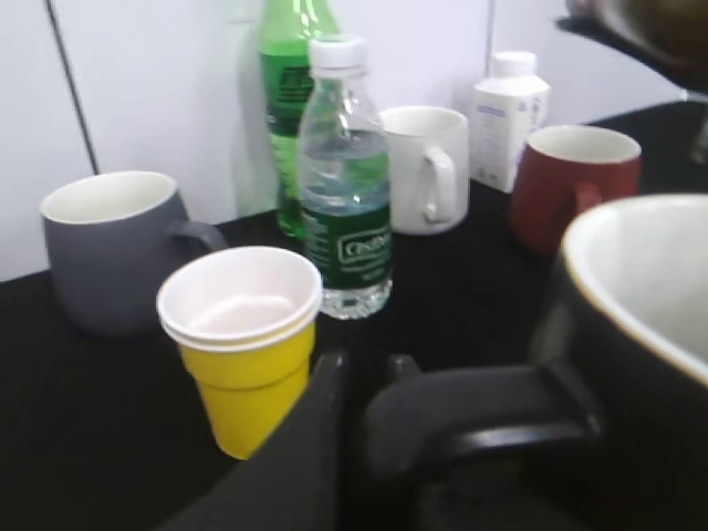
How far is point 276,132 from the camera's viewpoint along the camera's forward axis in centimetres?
41.6

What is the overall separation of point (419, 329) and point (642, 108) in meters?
0.580

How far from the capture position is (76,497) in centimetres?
24.5

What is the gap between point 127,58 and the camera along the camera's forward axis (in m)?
0.400

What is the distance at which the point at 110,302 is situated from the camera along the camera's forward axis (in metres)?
0.328

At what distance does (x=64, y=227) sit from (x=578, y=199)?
324 mm

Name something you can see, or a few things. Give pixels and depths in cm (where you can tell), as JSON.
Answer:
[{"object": "white mug", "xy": [427, 166], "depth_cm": 42.6}, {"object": "yellow paper cup", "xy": [246, 343], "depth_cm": 21.9}, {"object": "dark red mug", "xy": [570, 181], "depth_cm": 38.2}, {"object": "green-labelled water bottle", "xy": [346, 200]}, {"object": "green soda bottle", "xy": [290, 100], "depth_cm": 39.6}, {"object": "grey mug", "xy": [105, 248], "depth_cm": 31.4}]

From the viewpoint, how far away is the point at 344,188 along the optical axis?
316 mm

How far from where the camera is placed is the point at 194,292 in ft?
0.841

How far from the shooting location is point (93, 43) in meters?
0.385

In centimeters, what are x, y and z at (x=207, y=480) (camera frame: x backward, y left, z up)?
(-25.0, 6.7, -10.6)

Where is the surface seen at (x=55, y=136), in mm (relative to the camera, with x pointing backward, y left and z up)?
(-393, 213, 79)

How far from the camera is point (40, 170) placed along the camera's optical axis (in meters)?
0.396

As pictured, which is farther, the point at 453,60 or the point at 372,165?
the point at 453,60

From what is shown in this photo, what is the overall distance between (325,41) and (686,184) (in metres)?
0.399

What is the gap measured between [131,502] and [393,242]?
0.268m

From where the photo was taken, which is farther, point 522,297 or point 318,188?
point 522,297

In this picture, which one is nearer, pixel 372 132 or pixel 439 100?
pixel 372 132
